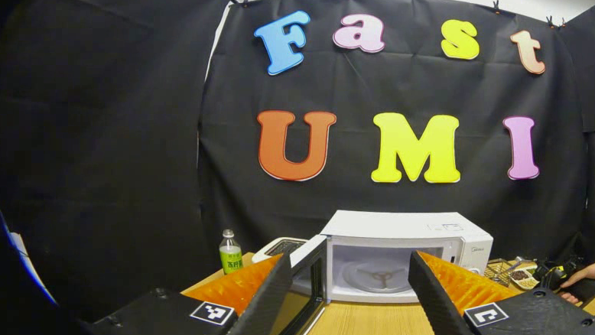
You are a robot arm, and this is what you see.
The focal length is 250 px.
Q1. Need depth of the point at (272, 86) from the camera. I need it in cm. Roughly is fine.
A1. roughly 92 cm

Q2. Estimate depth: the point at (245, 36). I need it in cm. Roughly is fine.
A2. roughly 96 cm

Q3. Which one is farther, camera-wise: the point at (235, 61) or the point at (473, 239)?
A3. the point at (235, 61)

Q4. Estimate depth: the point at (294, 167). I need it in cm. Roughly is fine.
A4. roughly 90 cm

